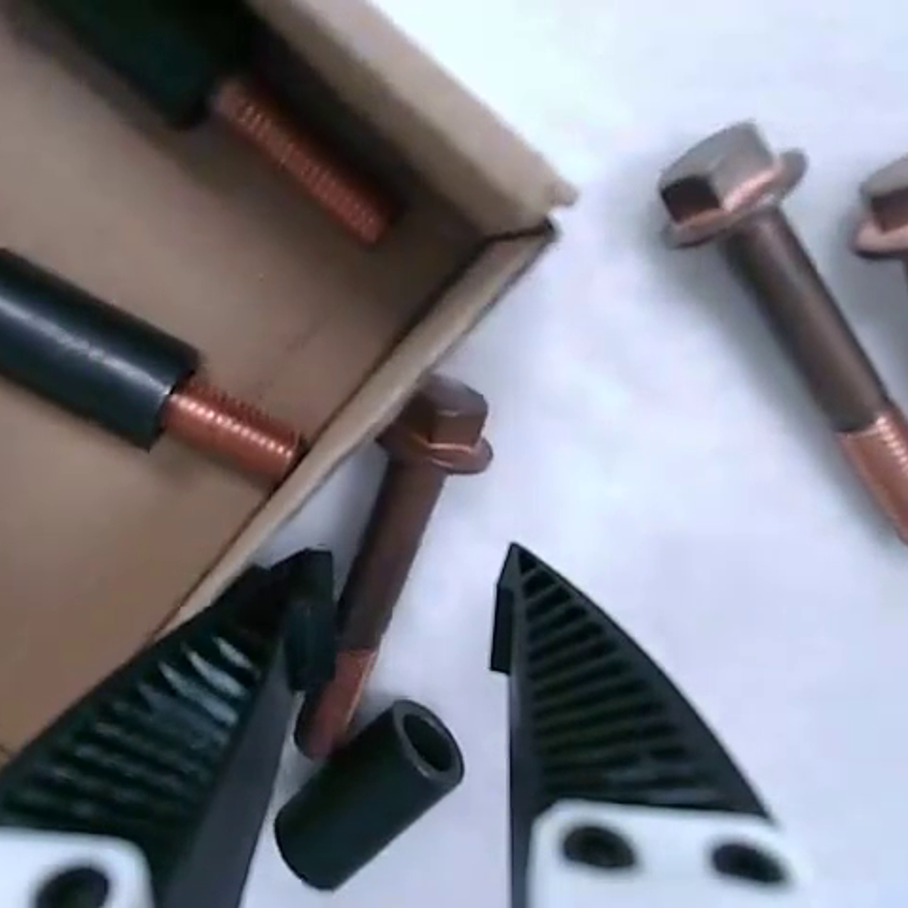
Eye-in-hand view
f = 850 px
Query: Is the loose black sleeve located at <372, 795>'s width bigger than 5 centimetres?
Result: no
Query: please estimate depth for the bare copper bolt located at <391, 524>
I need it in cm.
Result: 14.7 centimetres
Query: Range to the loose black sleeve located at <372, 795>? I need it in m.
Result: 0.161 metres
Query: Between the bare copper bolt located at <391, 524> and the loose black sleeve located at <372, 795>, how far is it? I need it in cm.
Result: 5.4 centimetres
